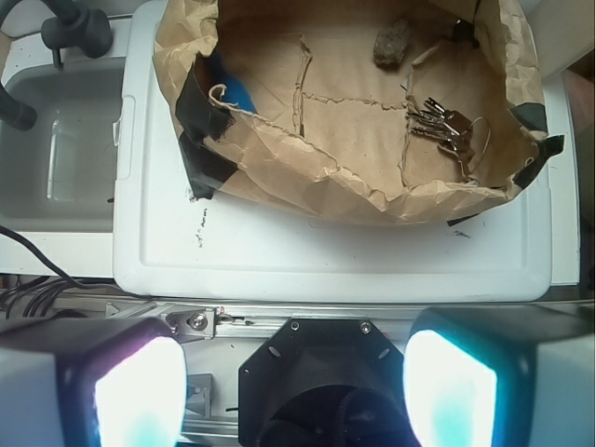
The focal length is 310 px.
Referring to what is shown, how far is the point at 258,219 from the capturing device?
284mm

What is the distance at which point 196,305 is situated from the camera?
28.0 centimetres

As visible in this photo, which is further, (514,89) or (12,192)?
(12,192)

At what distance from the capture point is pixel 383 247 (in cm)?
27.9

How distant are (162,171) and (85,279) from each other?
0.427 ft

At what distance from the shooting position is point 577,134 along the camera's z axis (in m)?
0.283

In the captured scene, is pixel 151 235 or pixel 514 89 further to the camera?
pixel 151 235

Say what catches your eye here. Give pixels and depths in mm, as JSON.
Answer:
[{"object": "silver keys", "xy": [442, 127], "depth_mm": 277}, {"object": "white tray", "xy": [326, 264], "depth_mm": 279}]

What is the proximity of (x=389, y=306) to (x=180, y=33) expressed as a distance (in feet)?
0.877

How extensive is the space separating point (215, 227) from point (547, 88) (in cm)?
36.3

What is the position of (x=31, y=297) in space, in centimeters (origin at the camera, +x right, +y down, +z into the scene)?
(-25.2, 6.9, 28.7)

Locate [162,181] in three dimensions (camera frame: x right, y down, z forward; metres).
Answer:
(-0.114, -0.044, 0.288)

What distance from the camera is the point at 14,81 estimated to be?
307mm

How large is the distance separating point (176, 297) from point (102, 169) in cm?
14.6

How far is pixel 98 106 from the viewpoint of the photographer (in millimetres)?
301

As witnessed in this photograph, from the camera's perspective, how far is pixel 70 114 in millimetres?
302

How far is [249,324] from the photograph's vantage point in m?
0.277
